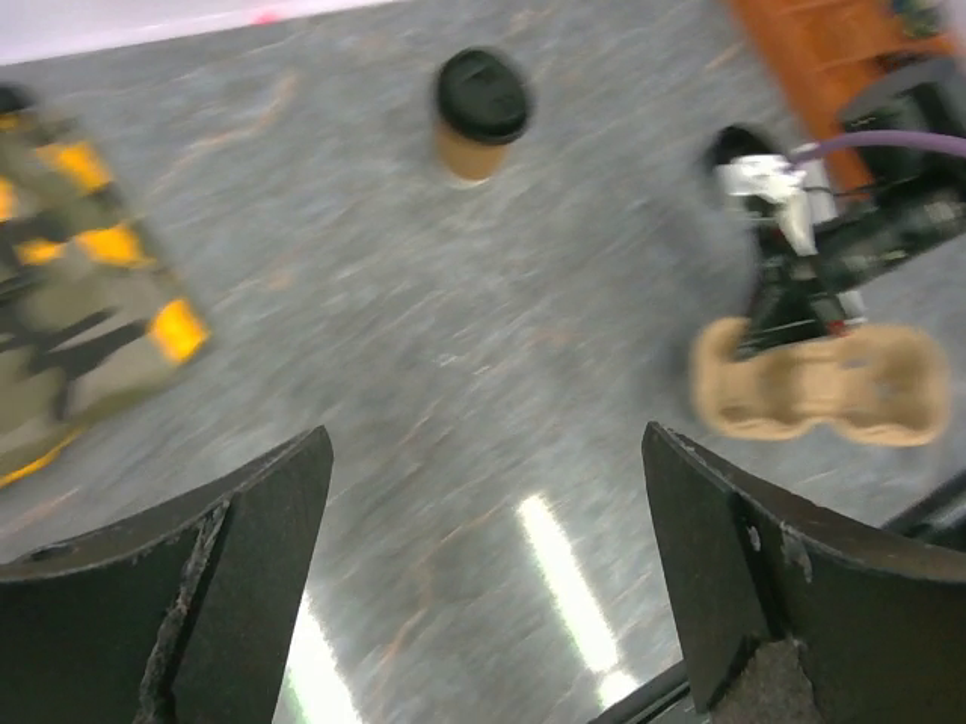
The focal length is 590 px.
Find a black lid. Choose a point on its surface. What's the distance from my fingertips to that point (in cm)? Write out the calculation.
Where the fingertips would meet: at (485, 438), depth ≈ 14.9 cm
Black lid: at (480, 94), depth ≈ 48.6 cm
Ahead = object depth - fingertip depth = 48.6 - 14.9 = 33.7 cm
Right of the fingertips ≈ -0.7 cm
Down from the fingertips ≈ -24.2 cm
Distance = √(ahead² + right² + down²) = √(33.7² + (-0.7)² + (-24.2)²) = 41.5 cm
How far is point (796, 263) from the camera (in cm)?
43.7
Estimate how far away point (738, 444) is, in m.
0.571
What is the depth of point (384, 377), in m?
0.509
